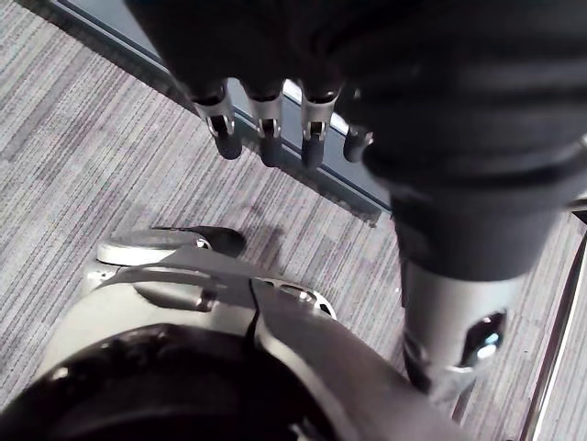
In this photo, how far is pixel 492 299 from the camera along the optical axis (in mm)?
73

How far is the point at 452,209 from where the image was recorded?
0.202 feet

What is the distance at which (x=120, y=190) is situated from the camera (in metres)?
0.52

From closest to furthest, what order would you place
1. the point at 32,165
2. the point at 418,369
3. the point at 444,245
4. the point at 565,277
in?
the point at 444,245 < the point at 418,369 < the point at 32,165 < the point at 565,277

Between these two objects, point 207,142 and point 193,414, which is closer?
point 193,414

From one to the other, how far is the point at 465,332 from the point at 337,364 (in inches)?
1.66

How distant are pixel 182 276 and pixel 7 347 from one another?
0.57m

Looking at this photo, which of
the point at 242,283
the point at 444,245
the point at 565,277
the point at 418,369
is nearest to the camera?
the point at 444,245

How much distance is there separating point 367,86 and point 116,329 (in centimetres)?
13.0

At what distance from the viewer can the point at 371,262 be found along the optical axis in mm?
606

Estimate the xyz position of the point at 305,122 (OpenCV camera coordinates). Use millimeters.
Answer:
(3, -61, 161)

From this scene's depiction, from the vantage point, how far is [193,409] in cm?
8.8

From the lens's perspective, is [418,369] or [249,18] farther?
[418,369]

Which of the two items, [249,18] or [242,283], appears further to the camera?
[242,283]

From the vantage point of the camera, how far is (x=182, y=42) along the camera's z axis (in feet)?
0.26

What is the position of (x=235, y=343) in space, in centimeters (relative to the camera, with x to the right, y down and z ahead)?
(-2.6, 4.4, 10.8)

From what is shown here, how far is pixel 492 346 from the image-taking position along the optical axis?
0.08 m

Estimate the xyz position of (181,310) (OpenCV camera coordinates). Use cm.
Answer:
(-5.4, 3.6, 12.4)

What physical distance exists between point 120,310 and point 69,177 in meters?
0.53

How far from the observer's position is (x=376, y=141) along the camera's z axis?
68 millimetres

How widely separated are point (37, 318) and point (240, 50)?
63.0 centimetres

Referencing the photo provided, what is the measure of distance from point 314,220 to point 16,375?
59.5 centimetres
